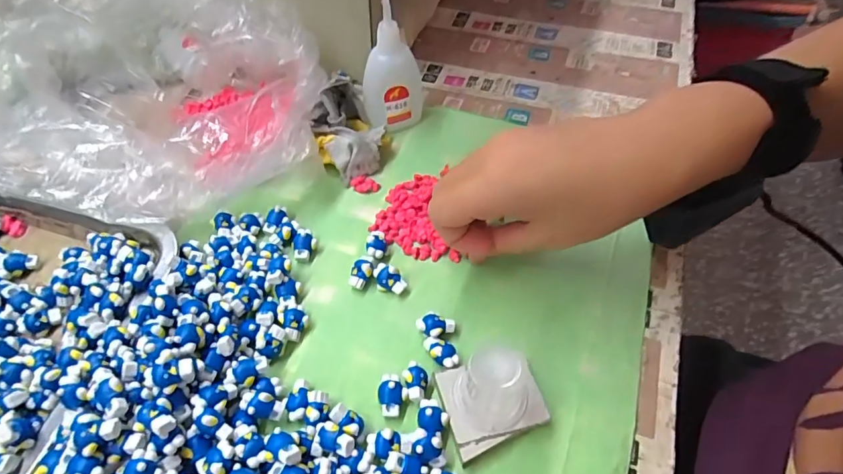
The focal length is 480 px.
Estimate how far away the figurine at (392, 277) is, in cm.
29.8
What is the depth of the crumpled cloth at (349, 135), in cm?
36.2
